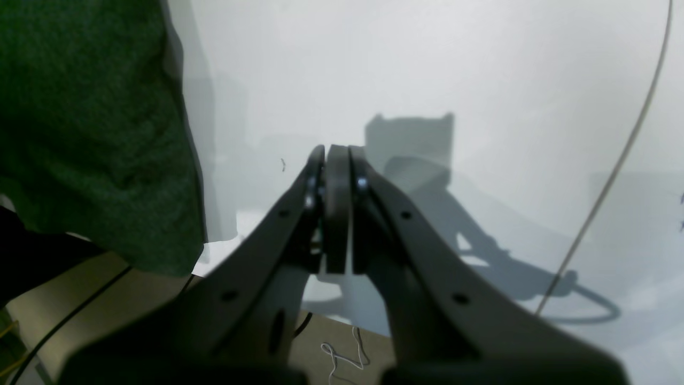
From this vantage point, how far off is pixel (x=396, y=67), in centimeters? 11.9
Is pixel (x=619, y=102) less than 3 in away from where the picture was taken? No.
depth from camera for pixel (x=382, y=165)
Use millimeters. 137
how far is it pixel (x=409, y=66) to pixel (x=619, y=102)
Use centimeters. 7.6
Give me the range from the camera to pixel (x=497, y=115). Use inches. 4.6
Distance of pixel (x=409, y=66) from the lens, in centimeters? 11.8
